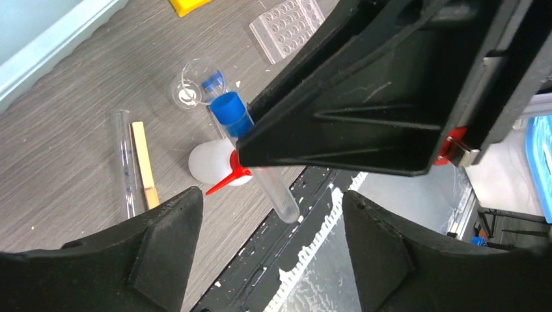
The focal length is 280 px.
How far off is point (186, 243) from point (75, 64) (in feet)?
1.044

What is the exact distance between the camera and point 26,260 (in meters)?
0.045

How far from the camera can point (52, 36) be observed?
20.0 centimetres

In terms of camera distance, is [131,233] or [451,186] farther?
[451,186]

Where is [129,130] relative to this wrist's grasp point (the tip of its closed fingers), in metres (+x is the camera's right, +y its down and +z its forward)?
(-0.182, -0.052, 0.202)

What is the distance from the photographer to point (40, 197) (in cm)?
30.3

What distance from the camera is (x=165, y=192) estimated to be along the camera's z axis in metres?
0.378

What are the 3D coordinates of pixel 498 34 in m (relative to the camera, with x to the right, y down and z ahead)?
(0.068, -0.038, 0.085)

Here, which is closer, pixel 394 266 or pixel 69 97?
pixel 394 266

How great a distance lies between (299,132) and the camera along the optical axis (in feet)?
0.369

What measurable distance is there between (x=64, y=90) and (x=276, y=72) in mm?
306

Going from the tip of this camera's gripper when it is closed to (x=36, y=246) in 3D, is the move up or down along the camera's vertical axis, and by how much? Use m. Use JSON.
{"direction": "down", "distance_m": 0.077}

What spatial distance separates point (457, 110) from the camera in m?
0.100

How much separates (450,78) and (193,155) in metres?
0.338

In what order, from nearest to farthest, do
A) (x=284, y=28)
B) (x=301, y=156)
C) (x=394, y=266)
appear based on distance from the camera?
(x=394, y=266) < (x=301, y=156) < (x=284, y=28)

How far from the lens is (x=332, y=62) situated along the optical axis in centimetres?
10.1

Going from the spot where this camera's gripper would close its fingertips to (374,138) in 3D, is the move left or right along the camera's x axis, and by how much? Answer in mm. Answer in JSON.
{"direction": "right", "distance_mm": 45}

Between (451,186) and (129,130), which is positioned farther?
(451,186)

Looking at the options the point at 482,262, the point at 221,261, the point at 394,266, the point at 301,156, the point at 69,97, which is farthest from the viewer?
the point at 221,261

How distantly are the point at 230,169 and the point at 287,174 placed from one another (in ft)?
0.647

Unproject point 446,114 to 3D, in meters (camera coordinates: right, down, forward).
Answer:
(0.063, -0.016, 0.103)

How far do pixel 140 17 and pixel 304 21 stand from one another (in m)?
0.286

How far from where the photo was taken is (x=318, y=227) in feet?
1.742

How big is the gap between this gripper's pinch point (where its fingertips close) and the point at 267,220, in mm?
332

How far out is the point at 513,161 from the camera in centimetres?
76.5

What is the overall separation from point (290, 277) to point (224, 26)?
1.411 ft

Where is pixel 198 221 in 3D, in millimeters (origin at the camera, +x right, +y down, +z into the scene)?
(-39, 32, 142)
